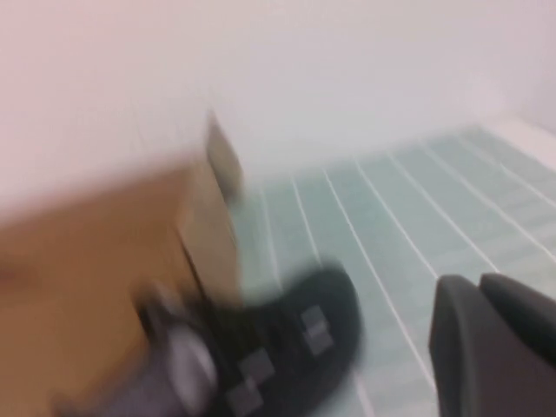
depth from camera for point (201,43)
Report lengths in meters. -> 0.627 m
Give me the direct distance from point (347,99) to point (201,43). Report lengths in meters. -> 0.201 m
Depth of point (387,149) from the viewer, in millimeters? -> 743 mm
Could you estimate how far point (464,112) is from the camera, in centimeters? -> 72.5 cm
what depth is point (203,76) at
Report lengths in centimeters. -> 64.9 cm
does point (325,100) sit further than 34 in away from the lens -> no
